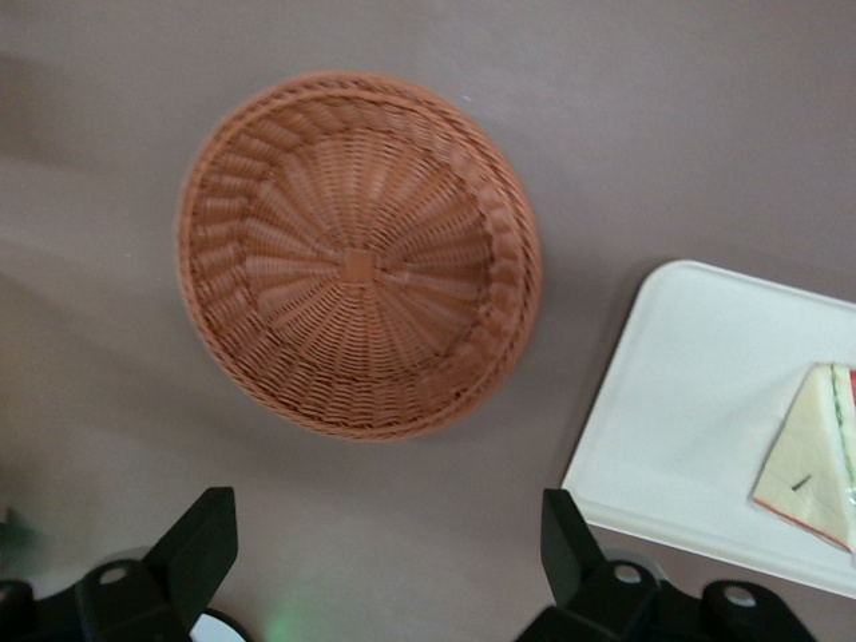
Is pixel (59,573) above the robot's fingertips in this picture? no
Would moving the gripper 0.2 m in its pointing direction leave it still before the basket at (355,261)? yes
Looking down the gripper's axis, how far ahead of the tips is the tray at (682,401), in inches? 11.3 in
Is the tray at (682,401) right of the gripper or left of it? right
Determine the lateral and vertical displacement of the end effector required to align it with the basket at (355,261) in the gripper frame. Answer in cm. left 5.1 cm and up 6.1 cm
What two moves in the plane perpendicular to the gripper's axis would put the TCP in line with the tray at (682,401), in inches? right 9.3 in and down 2.4 in
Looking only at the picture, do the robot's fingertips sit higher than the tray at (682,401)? no
